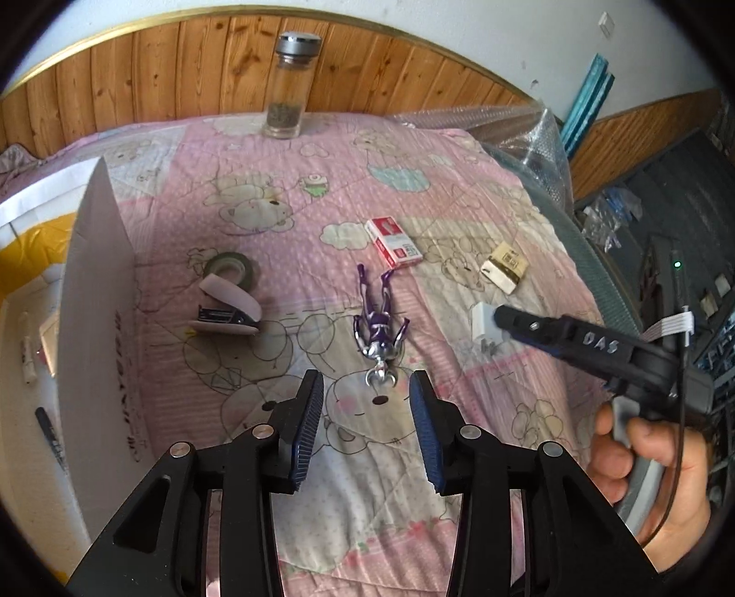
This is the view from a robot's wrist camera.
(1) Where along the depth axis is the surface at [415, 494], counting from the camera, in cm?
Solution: 18.5 centimeters
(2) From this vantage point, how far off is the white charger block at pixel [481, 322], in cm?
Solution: 28.2 centimeters
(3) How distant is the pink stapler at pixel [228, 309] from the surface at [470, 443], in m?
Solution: 0.194 meters
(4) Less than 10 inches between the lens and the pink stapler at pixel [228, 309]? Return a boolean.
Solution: True
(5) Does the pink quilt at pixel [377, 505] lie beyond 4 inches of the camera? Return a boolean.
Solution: True
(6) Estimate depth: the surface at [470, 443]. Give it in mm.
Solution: 70 millimeters
